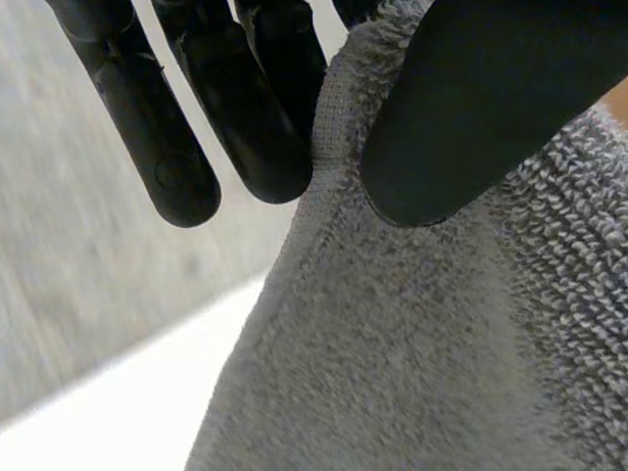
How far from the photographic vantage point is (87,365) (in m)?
0.701

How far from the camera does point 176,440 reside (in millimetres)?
520

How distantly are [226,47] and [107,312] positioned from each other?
25.53 inches

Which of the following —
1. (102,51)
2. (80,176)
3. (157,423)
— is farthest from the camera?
(80,176)

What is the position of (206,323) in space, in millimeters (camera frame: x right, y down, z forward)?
(-147, 120, 756)

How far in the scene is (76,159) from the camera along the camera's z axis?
0.667m

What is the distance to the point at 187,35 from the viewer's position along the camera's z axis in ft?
0.414

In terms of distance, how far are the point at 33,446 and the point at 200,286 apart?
0.928ft

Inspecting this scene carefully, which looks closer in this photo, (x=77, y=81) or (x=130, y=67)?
(x=130, y=67)

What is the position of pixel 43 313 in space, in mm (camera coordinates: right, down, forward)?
(-323, 93, 663)

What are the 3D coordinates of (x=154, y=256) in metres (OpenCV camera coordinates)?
(-0.215, 0.027, 0.741)

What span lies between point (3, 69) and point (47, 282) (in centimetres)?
24.9

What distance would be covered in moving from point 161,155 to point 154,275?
0.650 m

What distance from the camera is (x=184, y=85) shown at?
29.02 inches

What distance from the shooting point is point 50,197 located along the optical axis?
654mm

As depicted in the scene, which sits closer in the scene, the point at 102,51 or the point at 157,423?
the point at 102,51

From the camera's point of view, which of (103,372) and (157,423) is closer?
(157,423)

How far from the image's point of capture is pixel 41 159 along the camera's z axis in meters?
0.643

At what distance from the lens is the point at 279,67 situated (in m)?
0.137

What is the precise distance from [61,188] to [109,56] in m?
0.599

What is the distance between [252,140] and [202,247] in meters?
0.678

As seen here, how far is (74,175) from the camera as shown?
2.190 feet

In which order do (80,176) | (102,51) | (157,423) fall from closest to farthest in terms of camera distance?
(102,51), (157,423), (80,176)
